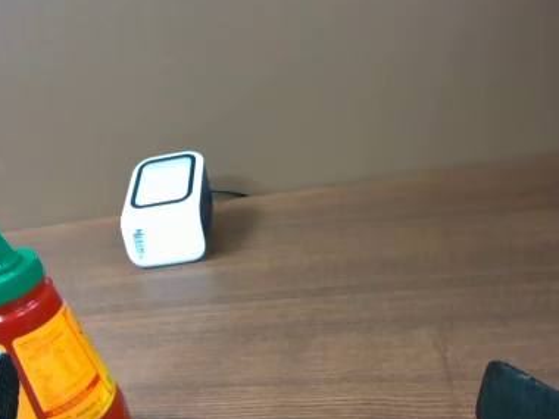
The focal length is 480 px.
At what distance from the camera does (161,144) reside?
618 mm

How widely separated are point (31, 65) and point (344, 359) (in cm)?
51.4

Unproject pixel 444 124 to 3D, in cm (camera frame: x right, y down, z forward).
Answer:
(19.7, -10.3, 58.5)

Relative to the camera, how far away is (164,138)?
0.614m

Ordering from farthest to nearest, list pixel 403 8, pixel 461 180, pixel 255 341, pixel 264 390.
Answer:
1. pixel 461 180
2. pixel 403 8
3. pixel 255 341
4. pixel 264 390

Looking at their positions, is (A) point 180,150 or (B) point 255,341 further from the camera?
(A) point 180,150

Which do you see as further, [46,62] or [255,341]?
[46,62]

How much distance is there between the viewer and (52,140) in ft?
2.047

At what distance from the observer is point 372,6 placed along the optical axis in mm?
528

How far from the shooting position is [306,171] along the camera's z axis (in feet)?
2.049

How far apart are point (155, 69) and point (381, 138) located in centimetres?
29.0

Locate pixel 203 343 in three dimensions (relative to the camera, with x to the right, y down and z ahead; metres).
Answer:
(-0.063, 0.110, 0.389)

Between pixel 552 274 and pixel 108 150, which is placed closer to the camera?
pixel 552 274

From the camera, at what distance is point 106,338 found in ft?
1.370

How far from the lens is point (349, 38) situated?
0.545 m

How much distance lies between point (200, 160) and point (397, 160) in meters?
0.247

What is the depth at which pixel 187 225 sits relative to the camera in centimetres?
49.3

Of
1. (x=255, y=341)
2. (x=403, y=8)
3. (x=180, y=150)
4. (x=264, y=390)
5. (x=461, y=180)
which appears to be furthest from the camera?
(x=180, y=150)

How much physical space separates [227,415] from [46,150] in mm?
475

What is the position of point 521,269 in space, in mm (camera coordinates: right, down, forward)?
(199, 50, 405)

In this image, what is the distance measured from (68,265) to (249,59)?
32.7 cm

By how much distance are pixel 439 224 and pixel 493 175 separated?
0.127m

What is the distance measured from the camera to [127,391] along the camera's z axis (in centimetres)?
35.5
